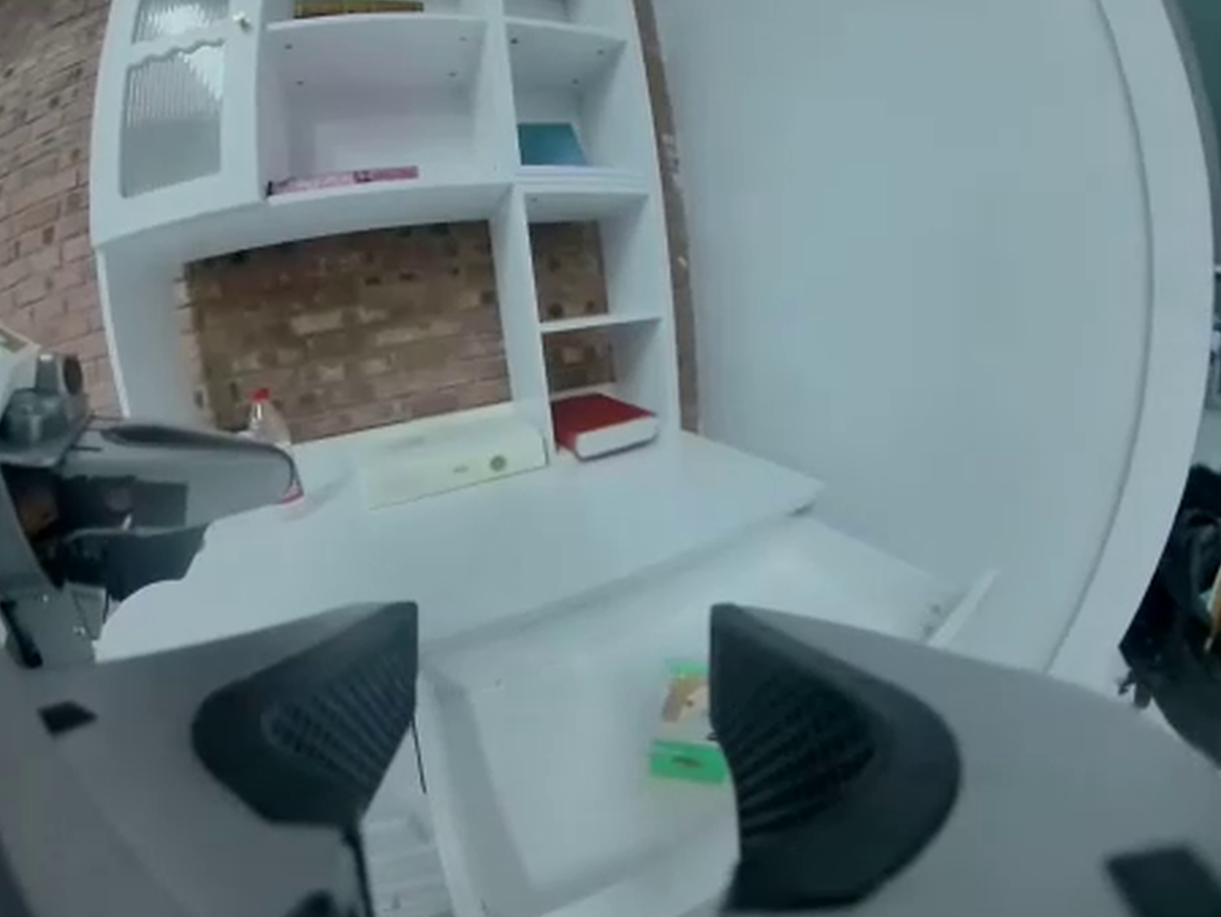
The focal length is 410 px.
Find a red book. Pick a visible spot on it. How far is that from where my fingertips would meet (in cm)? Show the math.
Where the fingertips would meet: pixel (528, 599), depth: about 10.7 cm
Red book: pixel (592, 427), depth: about 75.5 cm
Ahead = object depth - fingertip depth = 75.5 - 10.7 = 64.8 cm
Right of the fingertips: about 8.0 cm
Down from the fingertips: about -1.5 cm
Total distance = sqrt(ahead^2 + right^2 + down^2) = sqrt(64.8^2 + 8.0^2 + (-1.5)^2) = 65.3 cm
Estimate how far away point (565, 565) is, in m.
0.462
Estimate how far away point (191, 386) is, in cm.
71.4
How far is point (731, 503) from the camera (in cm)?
54.1
